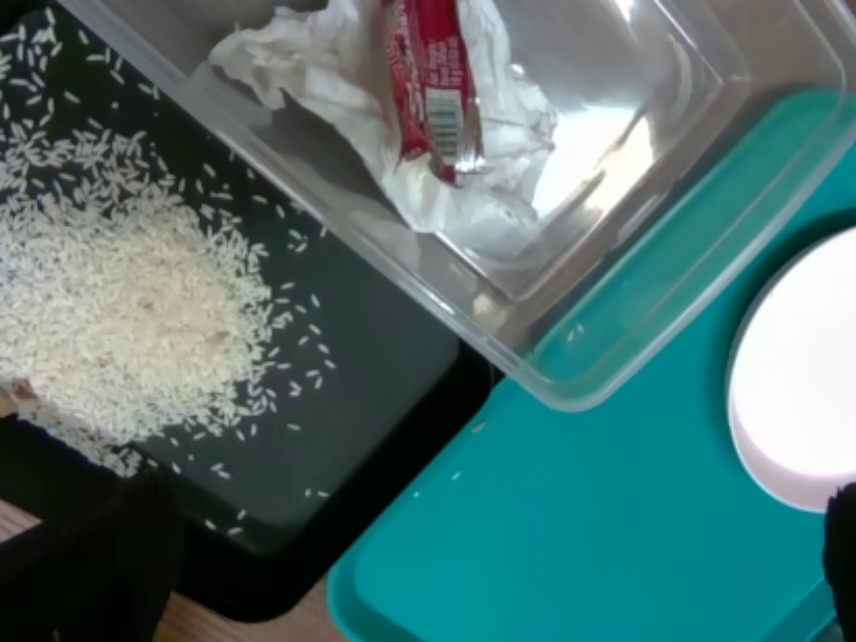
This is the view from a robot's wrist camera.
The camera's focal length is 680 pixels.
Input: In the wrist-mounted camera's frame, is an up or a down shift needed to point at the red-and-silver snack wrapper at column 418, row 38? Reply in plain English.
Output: It has to go up to point at the red-and-silver snack wrapper at column 418, row 38.
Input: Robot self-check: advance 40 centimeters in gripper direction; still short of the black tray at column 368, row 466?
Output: No.
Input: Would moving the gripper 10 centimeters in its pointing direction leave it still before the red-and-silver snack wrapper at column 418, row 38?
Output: Yes.
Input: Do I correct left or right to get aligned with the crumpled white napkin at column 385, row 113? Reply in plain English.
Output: Should be left.
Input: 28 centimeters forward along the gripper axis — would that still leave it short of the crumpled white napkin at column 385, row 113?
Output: No.
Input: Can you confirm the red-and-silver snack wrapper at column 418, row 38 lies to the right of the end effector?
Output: No.
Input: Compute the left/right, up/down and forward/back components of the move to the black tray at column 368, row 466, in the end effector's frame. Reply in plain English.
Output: The hand-frame displacement from the fingertips to the black tray at column 368, row 466 is 7.5 centimeters to the left, 18.3 centimeters down and 20.9 centimeters forward.
